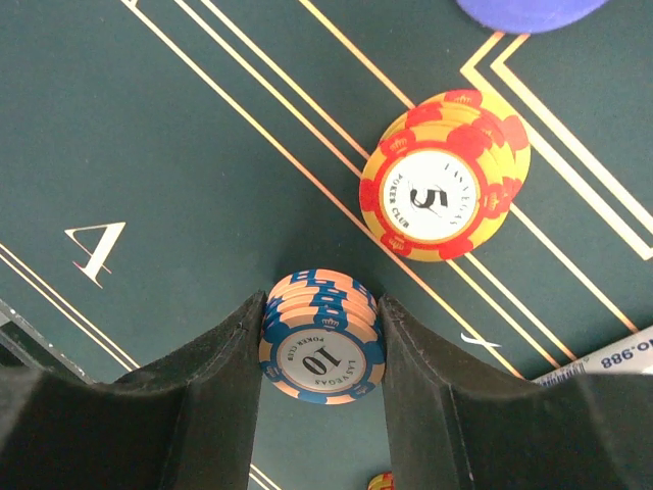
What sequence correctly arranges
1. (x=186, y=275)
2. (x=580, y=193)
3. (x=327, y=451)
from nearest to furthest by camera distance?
1. (x=580, y=193)
2. (x=186, y=275)
3. (x=327, y=451)

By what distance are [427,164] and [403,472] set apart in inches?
3.13

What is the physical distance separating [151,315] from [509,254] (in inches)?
6.38

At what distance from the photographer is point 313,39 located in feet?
0.395

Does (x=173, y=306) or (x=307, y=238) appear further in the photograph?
(x=173, y=306)

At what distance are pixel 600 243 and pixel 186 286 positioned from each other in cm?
15.8

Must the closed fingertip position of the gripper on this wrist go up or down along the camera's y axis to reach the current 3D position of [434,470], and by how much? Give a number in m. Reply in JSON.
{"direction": "down", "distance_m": 0.021}

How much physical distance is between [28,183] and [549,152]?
0.214 meters

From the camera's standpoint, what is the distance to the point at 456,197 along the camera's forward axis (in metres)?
0.109

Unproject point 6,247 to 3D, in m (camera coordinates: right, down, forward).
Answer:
(-0.168, -0.001, 0.208)

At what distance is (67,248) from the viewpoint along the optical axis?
0.193 m

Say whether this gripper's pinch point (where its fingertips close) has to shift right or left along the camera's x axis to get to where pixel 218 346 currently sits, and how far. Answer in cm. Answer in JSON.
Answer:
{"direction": "left", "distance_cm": 2.4}

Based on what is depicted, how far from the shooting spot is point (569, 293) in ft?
0.420

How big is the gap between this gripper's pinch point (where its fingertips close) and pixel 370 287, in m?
0.019

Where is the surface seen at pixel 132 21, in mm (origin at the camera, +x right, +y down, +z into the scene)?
(-67, -78, 136)

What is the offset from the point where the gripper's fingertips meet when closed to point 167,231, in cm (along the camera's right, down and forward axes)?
(-6.6, -2.7, 2.0)

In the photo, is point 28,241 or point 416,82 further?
point 28,241

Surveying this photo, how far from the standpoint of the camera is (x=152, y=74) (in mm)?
141

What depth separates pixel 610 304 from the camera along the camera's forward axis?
0.412 feet

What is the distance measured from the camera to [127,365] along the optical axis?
21.8 centimetres

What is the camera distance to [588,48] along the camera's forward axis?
10.1 cm

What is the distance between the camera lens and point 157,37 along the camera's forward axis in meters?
0.135

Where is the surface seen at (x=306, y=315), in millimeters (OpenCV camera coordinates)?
(-6, 19, 114)

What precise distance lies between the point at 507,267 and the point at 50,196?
0.196 metres

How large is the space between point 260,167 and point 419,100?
2.33 inches

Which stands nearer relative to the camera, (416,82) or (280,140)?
(416,82)

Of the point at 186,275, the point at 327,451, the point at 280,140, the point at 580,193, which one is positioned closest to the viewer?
the point at 580,193
